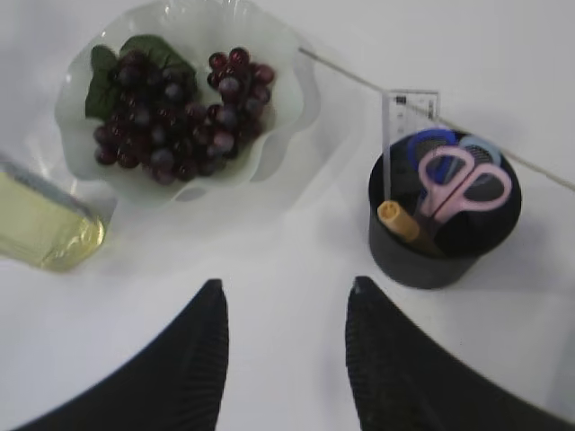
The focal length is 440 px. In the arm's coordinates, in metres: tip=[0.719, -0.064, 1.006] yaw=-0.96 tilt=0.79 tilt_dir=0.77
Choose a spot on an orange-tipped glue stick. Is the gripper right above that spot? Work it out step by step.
Orange-tipped glue stick: at (395, 218)
Where the gripper would land: (330, 333)
Offset right in the image ≈ 0.044 m
Offset up in the image ≈ 0.050 m
Image right, in the arm's axes = (cos(yaw), sin(yaw)) = (cos(-0.96), sin(-0.96)) = (0.574, -0.819)
Image up, in the arm's axes = (-sin(yaw), cos(yaw)) = (0.819, 0.574)
Move = offset right × image right + offset up × image up = 0.044 × (0.574, -0.819) + 0.050 × (0.819, 0.574) = (0.066, -0.007) m
New position = tip + move = (0.719, -0.064) + (0.066, -0.007) = (0.785, -0.071) m
Length of the move = √(0.066² + (-0.007)²) = 0.066 m
Lined up (within 0.02 m)? 0.066 ≥ 0.02, so no
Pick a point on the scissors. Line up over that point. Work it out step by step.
Scissors: at (458, 184)
Where the gripper would land: (330, 333)
Offset right in the image ≈ 0.083 m
Offset up in the image ≈ 0.075 m
Image right, in the arm's axes = (cos(yaw), sin(yaw)) = (cos(-0.96), sin(-0.96)) = (0.574, -0.819)
Image up, in the arm's axes = (-sin(yaw), cos(yaw)) = (0.819, 0.574)
Move = offset right × image right + offset up × image up = 0.083 × (0.574, -0.819) + 0.075 × (0.819, 0.574) = (0.109, -0.025) m
New position = tip + move = (0.719, -0.064) + (0.109, -0.025) = (0.828, -0.089) m
Length of the move = √(0.109² + (-0.025)²) = 0.112 m
Already lined up (within 0.02 m)? 0.112 ≥ 0.02, so no
